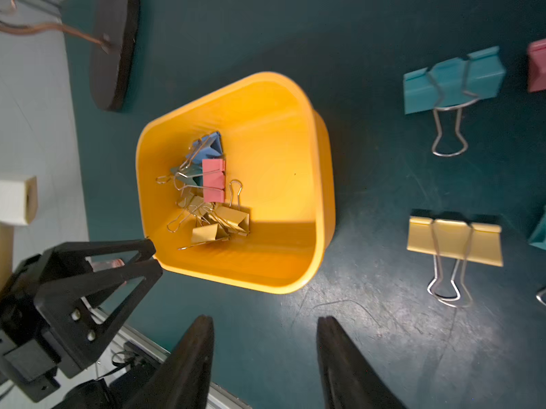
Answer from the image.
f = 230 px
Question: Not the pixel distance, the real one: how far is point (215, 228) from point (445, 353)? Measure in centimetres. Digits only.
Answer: 23.7

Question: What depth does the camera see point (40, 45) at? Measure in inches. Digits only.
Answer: 19.4

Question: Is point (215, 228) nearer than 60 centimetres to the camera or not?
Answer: yes

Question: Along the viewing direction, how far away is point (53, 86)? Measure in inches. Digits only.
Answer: 20.3

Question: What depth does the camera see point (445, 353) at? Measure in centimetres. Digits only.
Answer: 18.9

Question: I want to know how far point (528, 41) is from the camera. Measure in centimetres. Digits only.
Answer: 15.0

